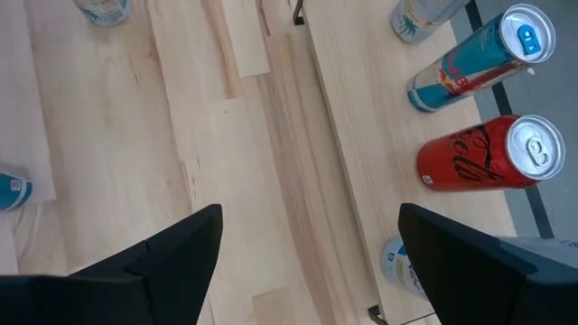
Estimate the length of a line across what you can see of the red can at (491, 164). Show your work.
Real size ~ 6.0 cm
Edges: (489, 122), (493, 189)
Size in the image = sqrt((493 - 489)**2 + (189 - 122)**2) = 67 px
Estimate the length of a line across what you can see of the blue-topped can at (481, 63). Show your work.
Real size ~ 4.9 cm
Edges: (469, 37), (491, 85)
Size in the image = sqrt((491 - 469)**2 + (85 - 37)**2) = 53 px
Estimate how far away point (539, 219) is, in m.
1.39
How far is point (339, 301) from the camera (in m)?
0.36
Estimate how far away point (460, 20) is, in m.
1.47
